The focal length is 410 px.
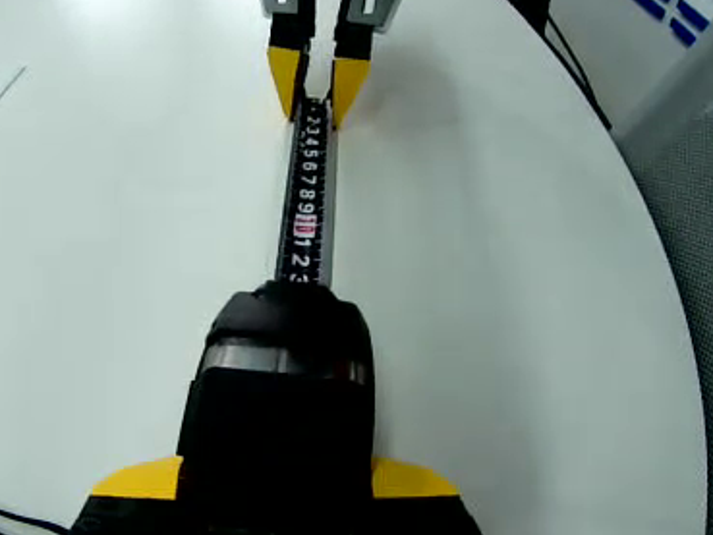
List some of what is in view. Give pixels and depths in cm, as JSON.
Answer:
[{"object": "black tape measure", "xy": [275, 393], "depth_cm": 7.8}]

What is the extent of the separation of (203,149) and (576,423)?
0.257 metres

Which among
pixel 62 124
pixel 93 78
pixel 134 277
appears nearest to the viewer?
pixel 134 277

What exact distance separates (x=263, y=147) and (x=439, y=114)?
0.423ft

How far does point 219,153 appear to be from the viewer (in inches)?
8.99

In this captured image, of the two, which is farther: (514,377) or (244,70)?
(244,70)

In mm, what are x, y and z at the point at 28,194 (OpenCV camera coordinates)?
(-206, -49, 196)

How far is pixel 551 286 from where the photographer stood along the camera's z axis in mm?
210

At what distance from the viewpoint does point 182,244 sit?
0.628ft

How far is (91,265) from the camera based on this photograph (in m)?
0.177

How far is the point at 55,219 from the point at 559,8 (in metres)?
2.379

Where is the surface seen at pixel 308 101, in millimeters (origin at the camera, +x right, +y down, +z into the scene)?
(-28, -106, 245)

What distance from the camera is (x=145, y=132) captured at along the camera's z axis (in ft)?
0.765

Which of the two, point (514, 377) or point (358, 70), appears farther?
point (358, 70)

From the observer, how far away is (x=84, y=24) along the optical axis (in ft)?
1.083

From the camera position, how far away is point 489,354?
18.4cm

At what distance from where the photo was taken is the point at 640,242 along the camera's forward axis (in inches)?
9.59

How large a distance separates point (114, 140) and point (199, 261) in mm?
123
